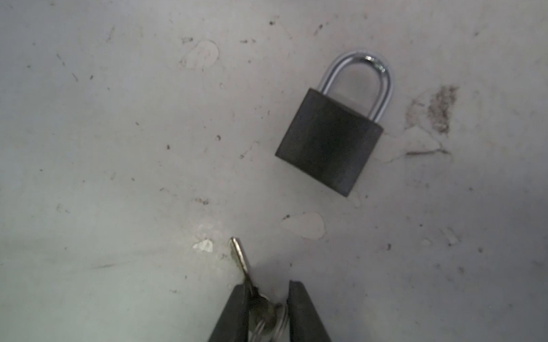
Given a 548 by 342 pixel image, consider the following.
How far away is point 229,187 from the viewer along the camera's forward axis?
0.330 feet

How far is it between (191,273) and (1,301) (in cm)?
10.1

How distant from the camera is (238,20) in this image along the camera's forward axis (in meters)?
0.099

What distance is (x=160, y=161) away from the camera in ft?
0.338

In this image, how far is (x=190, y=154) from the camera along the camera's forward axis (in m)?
0.102

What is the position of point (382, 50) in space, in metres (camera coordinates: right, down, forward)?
(0.044, -0.047, 0.094)

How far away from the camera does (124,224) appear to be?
0.105 m

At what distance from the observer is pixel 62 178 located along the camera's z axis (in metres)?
0.107

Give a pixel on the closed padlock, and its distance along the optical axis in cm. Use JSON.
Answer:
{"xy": [329, 140], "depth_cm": 8.4}

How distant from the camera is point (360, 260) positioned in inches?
3.81

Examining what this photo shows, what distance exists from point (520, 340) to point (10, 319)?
0.747 ft

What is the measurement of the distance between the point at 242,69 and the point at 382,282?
4.07 inches

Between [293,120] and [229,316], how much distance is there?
6.7 centimetres

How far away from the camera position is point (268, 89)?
3.87 inches

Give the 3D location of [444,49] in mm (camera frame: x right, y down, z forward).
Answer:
(68, -46, 92)

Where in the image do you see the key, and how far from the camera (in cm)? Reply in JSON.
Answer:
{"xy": [240, 256], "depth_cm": 10.1}
